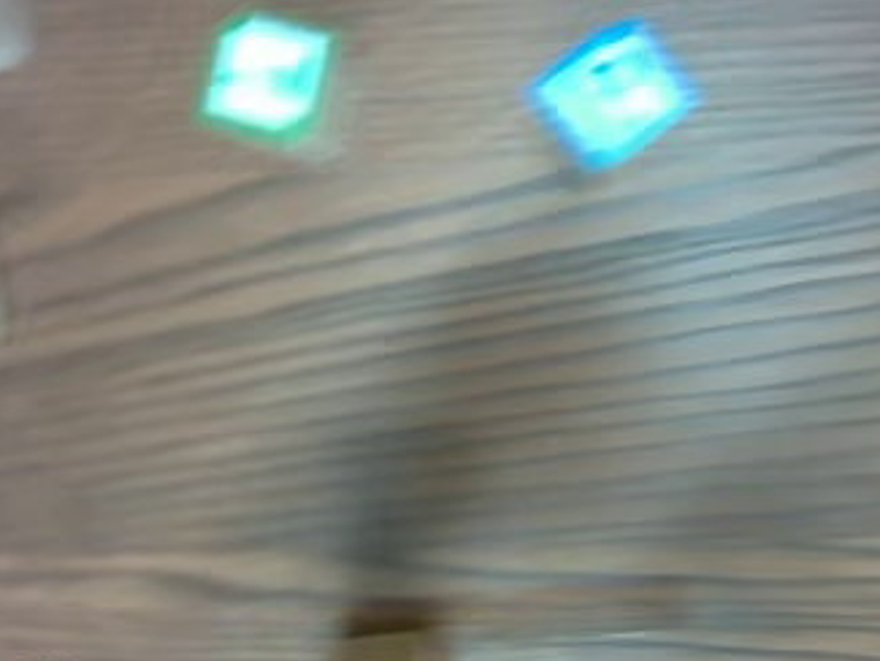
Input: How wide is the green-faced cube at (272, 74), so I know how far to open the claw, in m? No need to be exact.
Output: 0.03 metres
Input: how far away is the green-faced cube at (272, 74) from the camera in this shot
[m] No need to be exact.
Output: 0.24 metres
